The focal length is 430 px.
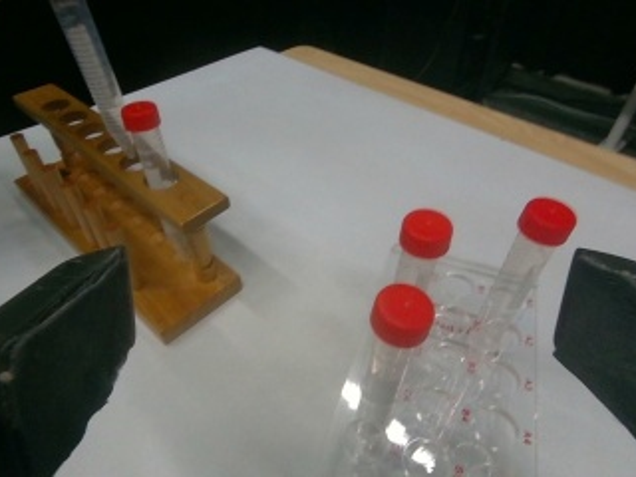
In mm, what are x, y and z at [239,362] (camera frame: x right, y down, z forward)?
(-50, 79, 272)

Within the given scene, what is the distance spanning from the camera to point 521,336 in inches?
8.28

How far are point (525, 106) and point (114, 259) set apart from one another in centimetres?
210.9

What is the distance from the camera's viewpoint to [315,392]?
0.850ft

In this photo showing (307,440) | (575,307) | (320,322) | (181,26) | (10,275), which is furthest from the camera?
(181,26)

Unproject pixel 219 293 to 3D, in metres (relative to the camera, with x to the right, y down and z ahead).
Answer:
(-0.068, 0.038, 0.297)

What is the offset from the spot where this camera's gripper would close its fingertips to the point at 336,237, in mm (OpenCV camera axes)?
(11, -7, 247)

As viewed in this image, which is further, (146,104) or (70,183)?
(70,183)

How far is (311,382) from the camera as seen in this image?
26.4 centimetres

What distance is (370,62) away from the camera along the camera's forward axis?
1.565 meters

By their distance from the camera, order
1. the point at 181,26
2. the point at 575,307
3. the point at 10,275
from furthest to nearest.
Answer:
the point at 181,26 > the point at 10,275 > the point at 575,307

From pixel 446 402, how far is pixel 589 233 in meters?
0.263

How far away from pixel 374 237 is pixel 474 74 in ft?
4.984

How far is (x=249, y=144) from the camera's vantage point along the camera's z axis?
18.26 inches

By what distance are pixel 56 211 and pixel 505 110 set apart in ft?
6.153

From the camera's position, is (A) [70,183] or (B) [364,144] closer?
(A) [70,183]

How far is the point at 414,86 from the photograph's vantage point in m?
0.616

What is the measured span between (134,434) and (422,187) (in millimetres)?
311

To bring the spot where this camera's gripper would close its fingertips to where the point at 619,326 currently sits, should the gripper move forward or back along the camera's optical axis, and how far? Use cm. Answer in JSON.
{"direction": "back", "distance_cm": 3.9}

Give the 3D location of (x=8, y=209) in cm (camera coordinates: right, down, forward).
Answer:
(-27.7, -2.6, 37.3)

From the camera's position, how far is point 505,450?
172 millimetres

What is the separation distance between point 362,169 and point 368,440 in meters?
0.299

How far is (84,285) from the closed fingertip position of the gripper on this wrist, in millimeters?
62

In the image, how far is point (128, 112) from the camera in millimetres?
237

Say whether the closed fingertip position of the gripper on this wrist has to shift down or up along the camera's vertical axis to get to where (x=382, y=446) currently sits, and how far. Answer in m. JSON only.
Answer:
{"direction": "down", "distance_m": 0.076}

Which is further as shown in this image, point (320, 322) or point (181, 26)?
point (181, 26)

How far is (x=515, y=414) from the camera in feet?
0.598
